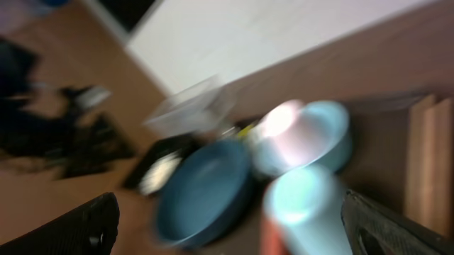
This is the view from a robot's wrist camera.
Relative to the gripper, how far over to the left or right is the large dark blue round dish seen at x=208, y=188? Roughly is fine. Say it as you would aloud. Three centimetres to the left
